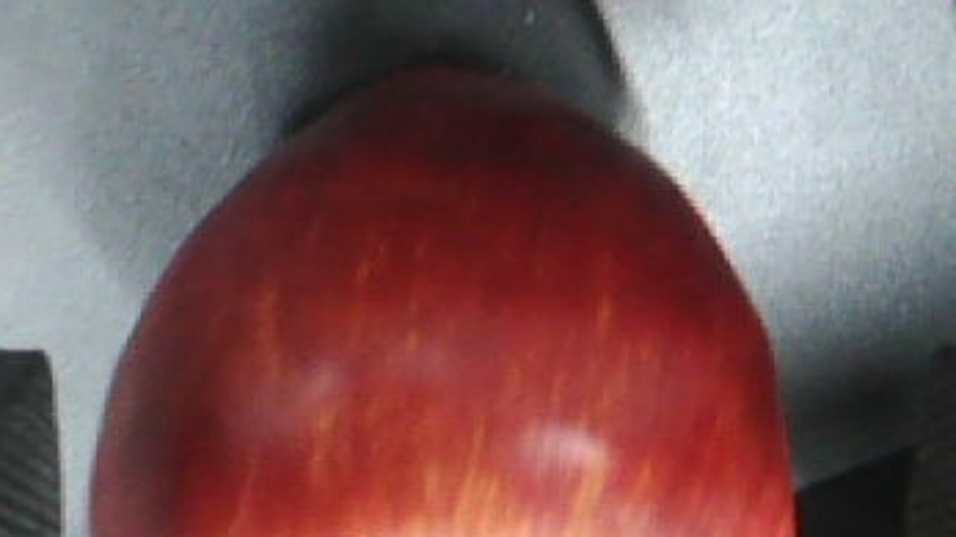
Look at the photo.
Measured left/right from the fingertips, the apple sits 0.4 centimetres left.
